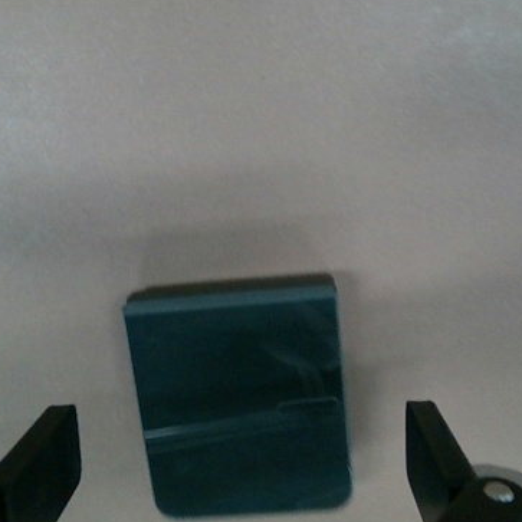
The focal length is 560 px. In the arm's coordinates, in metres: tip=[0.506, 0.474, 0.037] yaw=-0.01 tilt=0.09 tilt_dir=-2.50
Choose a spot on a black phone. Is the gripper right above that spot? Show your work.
Black phone: pixel (240, 387)
Spot straight below the gripper: (249, 386)
Offset right in the image ~ -0.003 m
Offset up in the image ~ 0.000 m
Image right, in the arm's axes = (cos(yaw), sin(yaw)) = (cos(-0.01), sin(-0.01)) = (1.000, -0.010)
Image up, in the arm's axes = (-sin(yaw), cos(yaw)) = (0.010, 1.000)
Move = offset right * image right + offset up * image up = -0.003 * (1.000, -0.010) + 0.000 * (0.010, 1.000) = (-0.003, 0.000) m
Goal = tip + move = (0.506, 0.474) + (-0.003, 0.000) = (0.503, 0.474) m
Length of the move = sqrt((-0.003)**2 + 0.000**2) = 0.003 m
Lined up (within 0.02 m)? 0.003 < 0.02, so yes
